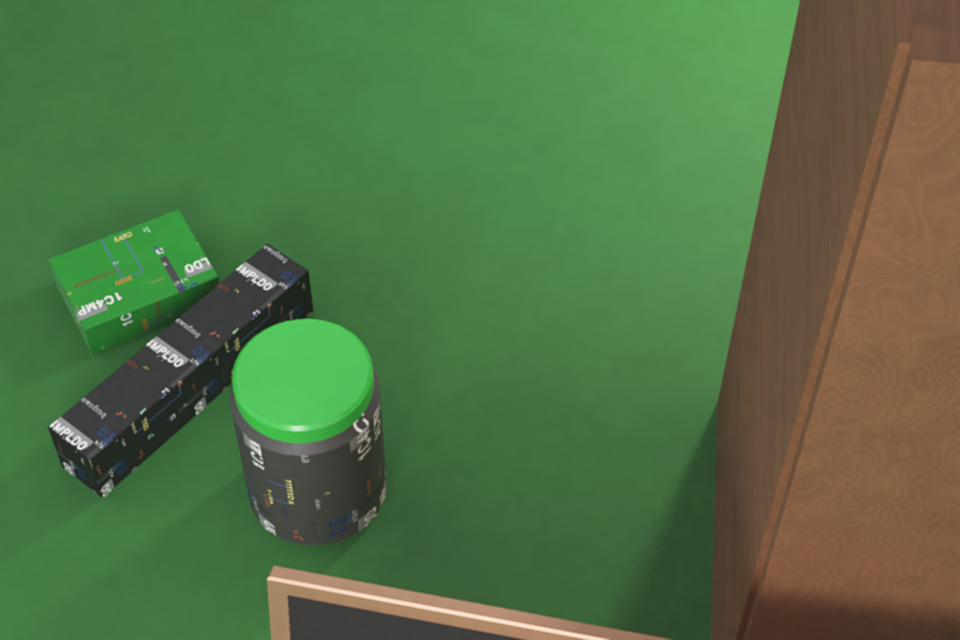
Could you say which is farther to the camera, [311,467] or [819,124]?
[311,467]

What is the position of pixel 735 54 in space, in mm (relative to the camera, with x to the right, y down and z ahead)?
(191, -198, 1206)

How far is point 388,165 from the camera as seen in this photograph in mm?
1132

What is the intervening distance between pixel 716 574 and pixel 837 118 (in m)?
0.379

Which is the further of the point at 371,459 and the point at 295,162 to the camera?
the point at 295,162

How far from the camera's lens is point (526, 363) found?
1024 mm

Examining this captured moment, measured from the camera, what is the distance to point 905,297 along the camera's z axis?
0.558 m

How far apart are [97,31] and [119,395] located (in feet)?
1.244

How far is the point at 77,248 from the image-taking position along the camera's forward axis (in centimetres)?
104.7

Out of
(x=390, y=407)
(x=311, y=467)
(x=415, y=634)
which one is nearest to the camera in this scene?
(x=415, y=634)

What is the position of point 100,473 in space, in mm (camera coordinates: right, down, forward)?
(-221, 90, 943)

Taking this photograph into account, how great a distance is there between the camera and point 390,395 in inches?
39.69

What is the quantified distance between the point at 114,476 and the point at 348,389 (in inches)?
7.18

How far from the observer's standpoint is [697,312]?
41.38 inches

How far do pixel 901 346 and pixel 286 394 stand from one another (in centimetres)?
38.1

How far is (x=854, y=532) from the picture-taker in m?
0.677

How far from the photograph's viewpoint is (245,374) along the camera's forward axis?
0.870 m

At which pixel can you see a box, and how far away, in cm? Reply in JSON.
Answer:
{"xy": [177, 371], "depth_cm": 96.6}
